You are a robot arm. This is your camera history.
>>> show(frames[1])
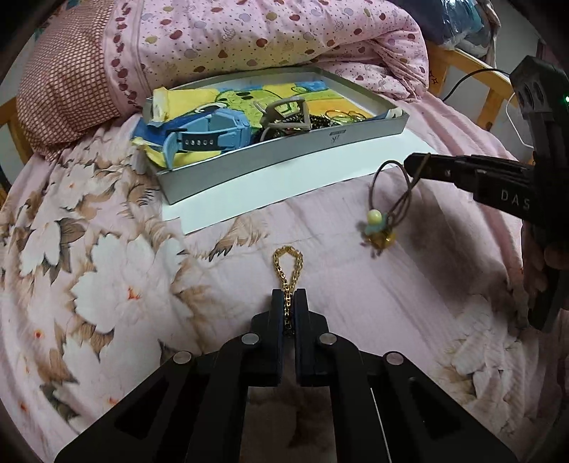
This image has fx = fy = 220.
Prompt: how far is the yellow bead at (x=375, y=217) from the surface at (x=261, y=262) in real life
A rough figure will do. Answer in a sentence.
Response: As the crow flies, the surface at (x=261, y=262) to the yellow bead at (x=375, y=217) is 9cm.

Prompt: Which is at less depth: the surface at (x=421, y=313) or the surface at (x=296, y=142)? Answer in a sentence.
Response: Weighing the surface at (x=421, y=313) against the surface at (x=296, y=142) for camera distance, the nearer is the surface at (x=421, y=313).

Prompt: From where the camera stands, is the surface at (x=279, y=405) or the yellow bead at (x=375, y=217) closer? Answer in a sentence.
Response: Measured from the camera, the closer of the surface at (x=279, y=405) and the yellow bead at (x=375, y=217) is the surface at (x=279, y=405).

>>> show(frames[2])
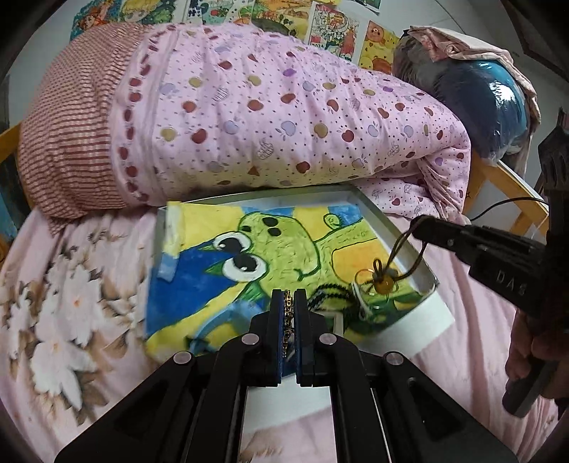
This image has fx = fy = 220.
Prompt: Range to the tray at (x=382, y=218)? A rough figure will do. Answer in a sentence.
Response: Seen from the camera, the tray at (x=382, y=218) lies at a depth of 36cm.

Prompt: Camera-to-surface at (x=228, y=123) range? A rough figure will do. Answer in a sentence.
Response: Seen from the camera, the surface at (x=228, y=123) lies at a depth of 23cm.

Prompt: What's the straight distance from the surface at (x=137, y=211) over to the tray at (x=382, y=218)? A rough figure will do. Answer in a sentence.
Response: Going straight from the surface at (x=137, y=211) to the tray at (x=382, y=218) covers 42cm.

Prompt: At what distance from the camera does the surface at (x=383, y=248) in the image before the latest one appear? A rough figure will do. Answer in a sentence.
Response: The distance from the camera to the surface at (x=383, y=248) in the image before the latest one is 16cm.

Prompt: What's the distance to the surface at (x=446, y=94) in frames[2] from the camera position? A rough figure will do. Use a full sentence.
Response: The distance from the camera to the surface at (x=446, y=94) in frames[2] comes out to 36cm.

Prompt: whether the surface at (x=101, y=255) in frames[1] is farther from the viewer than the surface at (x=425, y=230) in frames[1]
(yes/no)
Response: No.

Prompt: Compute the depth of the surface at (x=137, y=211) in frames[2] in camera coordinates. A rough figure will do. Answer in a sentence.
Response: The surface at (x=137, y=211) in frames[2] is at a depth of 30cm.

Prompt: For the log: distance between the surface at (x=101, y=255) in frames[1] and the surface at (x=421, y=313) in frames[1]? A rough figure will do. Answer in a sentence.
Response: As the crow flies, the surface at (x=101, y=255) in frames[1] to the surface at (x=421, y=313) in frames[1] is 25cm.

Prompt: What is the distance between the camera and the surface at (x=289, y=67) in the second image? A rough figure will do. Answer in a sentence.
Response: The range from the camera to the surface at (x=289, y=67) in the second image is 25cm.

